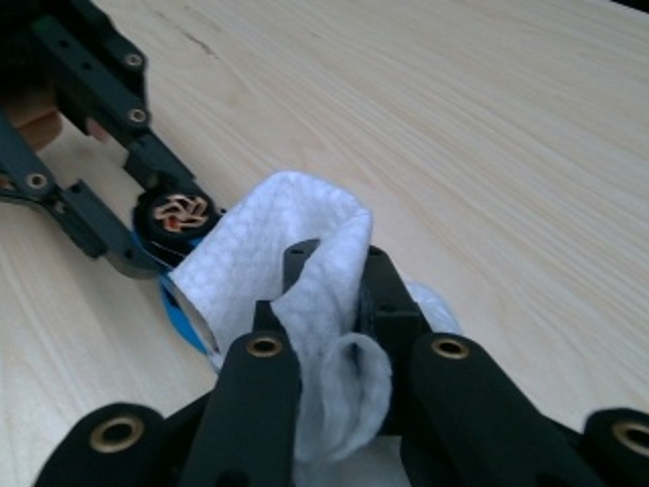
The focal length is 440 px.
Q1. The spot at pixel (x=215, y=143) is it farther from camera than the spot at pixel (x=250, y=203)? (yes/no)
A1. Yes

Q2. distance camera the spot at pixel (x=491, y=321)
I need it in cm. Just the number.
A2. 19.6

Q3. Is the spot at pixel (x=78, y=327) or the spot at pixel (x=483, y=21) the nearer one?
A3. spot at pixel (x=78, y=327)

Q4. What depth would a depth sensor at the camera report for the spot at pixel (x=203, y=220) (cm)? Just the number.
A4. 14.3

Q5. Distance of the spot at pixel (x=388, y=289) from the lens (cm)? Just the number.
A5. 8.7

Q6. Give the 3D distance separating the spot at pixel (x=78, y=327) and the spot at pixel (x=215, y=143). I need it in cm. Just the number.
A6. 13.2

